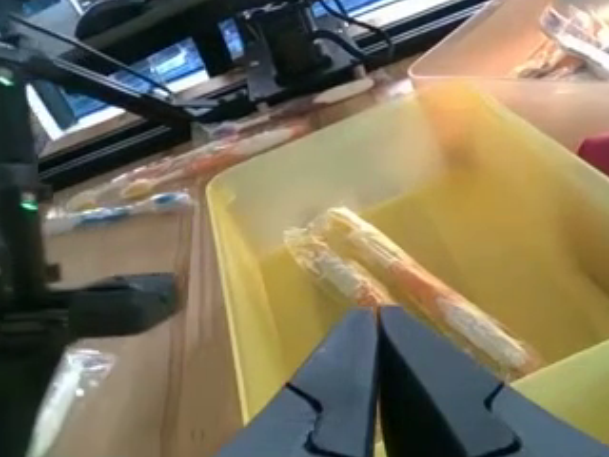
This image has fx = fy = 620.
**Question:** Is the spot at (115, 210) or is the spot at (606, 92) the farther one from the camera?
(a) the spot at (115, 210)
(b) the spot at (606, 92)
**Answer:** (a)

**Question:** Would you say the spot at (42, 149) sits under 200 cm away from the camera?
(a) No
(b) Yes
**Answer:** (b)

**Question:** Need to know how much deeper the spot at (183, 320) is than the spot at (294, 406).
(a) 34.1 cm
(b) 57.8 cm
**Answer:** (a)

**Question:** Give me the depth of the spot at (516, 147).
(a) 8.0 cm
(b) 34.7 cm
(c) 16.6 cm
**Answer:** (b)

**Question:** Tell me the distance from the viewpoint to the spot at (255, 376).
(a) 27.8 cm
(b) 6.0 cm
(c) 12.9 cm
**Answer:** (a)

